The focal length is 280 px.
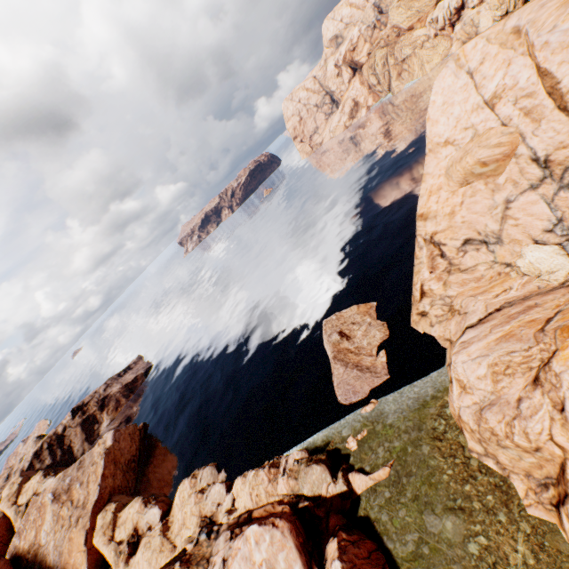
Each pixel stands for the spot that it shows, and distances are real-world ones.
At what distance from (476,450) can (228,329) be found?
5500 centimetres

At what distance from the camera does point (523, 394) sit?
15.1 m

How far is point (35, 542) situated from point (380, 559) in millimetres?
64366

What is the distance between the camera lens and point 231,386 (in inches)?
1957

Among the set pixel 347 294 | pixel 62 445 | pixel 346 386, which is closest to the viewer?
pixel 346 386

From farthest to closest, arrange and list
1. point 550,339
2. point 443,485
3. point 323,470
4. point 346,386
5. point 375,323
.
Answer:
point 375,323 > point 346,386 > point 323,470 > point 443,485 > point 550,339

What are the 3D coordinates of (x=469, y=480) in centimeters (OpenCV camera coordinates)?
(1159, 1225, 1778)

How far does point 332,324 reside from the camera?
39.9 meters

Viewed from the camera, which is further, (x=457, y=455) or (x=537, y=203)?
(x=537, y=203)

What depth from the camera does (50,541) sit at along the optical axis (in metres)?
46.4

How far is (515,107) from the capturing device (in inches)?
788

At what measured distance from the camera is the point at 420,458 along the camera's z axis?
2095 centimetres

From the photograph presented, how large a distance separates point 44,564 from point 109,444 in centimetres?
1750

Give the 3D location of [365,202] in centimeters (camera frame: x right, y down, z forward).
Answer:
(1810, -1830, 6331)

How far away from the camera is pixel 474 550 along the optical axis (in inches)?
596

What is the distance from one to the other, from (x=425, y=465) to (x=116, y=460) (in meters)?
50.8

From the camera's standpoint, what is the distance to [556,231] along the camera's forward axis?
20.4 metres

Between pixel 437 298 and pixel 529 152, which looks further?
pixel 437 298

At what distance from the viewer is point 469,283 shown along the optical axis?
90.6 feet

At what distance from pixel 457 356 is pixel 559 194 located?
13140mm

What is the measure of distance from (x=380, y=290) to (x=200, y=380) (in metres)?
41.2

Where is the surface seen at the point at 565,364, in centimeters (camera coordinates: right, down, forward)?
(1323, 378, 1338)

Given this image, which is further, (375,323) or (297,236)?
(297,236)
